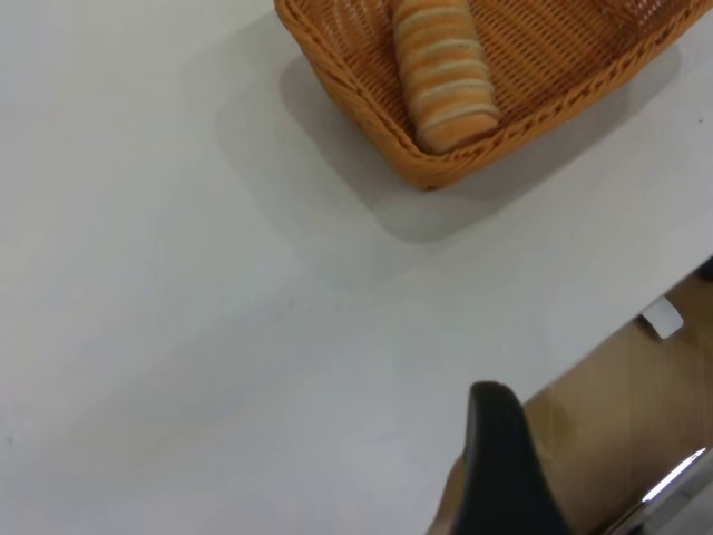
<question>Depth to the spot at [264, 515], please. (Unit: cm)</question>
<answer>It's about 42.7 cm away.</answer>
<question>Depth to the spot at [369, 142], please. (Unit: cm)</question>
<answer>It's about 53.5 cm away.</answer>
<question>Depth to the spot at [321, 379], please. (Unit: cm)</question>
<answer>It's about 46.1 cm away.</answer>
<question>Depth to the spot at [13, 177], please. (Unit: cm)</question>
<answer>It's about 52.3 cm away.</answer>
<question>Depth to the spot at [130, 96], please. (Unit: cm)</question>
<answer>It's about 55.2 cm away.</answer>
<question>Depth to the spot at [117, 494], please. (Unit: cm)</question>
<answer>It's about 43.3 cm away.</answer>
